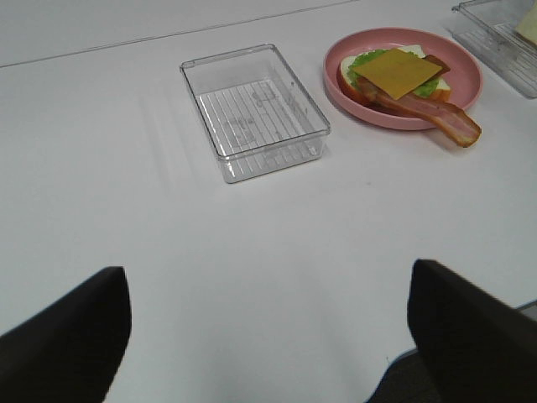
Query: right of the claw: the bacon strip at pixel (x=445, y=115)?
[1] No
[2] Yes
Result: [2]
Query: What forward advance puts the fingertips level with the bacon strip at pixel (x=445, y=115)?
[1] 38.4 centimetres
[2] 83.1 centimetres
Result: [1]
